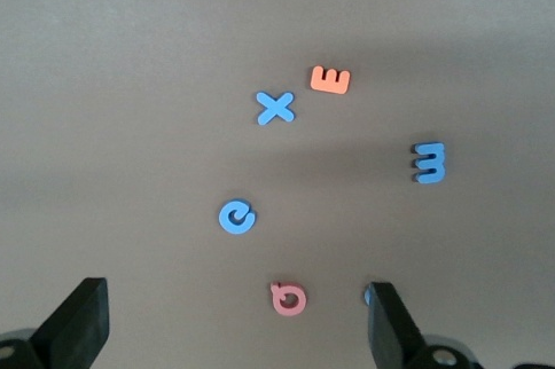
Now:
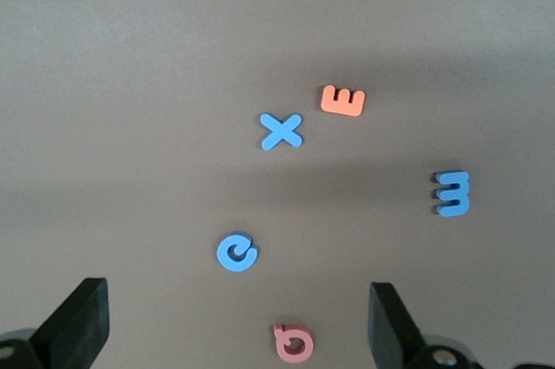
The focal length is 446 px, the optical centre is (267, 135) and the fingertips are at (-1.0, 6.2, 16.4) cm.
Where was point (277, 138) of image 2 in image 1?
[272, 114]
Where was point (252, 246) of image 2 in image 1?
[251, 211]
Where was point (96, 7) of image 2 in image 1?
out of view
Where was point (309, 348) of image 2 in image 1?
[302, 303]
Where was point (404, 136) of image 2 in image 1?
[385, 112]
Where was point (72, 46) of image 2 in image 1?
[87, 33]
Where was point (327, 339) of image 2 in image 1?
[319, 295]
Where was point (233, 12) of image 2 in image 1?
[231, 0]
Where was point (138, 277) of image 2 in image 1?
[146, 242]
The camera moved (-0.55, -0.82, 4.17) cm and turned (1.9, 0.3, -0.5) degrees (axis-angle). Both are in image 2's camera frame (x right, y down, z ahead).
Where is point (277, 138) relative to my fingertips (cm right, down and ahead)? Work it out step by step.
Match in image 1: (272, 114)
Lens distortion: small
Corrected for the turn = (272, 114) rotated by (-1.9, -0.3, 0.5) degrees = (270, 129)
Disparity in y = 129 - 138 = -9 px, too small to triangulate
Estimated depth ≈ 35.2 cm
Right of the camera = (x - centre x) * depth / focal length = (277 - 267) * 35.2 / 446 = 0.8 cm
Down from the camera = (y - centre y) * depth / focal length = (138 - 135) * 35.2 / 446 = 0.2 cm
Offset = (right, down, depth) - fingertips = (0.8, 0.2, 35.2) - (-1.0, 6.2, 16.4) = (1.8, -6.0, 18.8) cm
Would the fingertips close on that exact spot? no
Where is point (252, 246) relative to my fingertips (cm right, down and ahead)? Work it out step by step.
Match in image 1: (251, 211)
Lens distortion: small
Corrected for the turn = (251, 211) rotated by (-1.9, -0.3, 0.5) degrees = (248, 226)
Disparity in y = 226 - 246 = -20 px
Pixels from centre = 226 - 135 = 91 px
Depth = (focal length * move down - pixels from centre * move ahead) / disparity = (446 * (-0.82) - 91 * 4.17) / (-20) = (-365.72 - 379.47) / (-20) = -745.19 / (-20) = 37.3 cm
Right of the camera = (x - centre x) * depth / focal length = (252 - 267) * 37.3 / 446 = -1.3 cm
Down from the camera = (y - centre y) * depth / focal length = (246 - 135) * 37.3 / 446 = 9.3 cm
Offset = (right, down, depth) - fingertips = (-1.3, 9.3, 37.3) - (-1.0, 6.2, 16.4) = (-0.3, 3.1, 20.9) cm
Would the fingertips close on that exact spot? no
